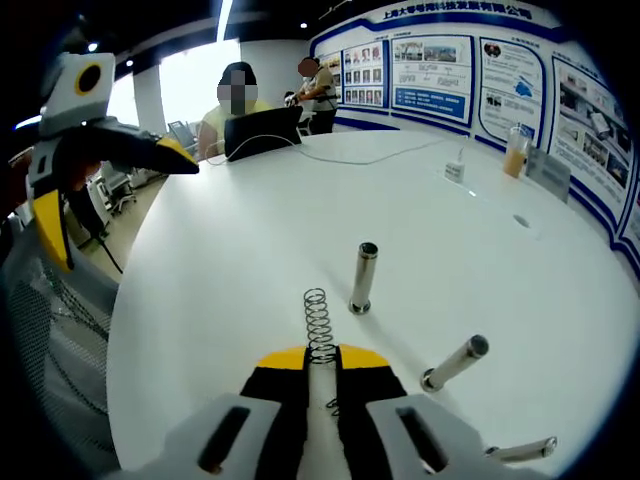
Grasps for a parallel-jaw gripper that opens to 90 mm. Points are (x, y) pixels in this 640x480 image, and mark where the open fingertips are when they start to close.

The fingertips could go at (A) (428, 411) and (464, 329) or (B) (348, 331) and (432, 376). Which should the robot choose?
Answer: A

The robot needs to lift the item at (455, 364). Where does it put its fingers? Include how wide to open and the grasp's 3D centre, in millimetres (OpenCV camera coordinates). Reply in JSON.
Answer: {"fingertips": [[429, 340], [470, 394]], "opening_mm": 43, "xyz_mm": [69, 66, 86]}

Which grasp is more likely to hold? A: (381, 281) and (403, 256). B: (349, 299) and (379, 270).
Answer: B

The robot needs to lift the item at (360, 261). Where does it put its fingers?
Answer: [[355, 254], [375, 319]]

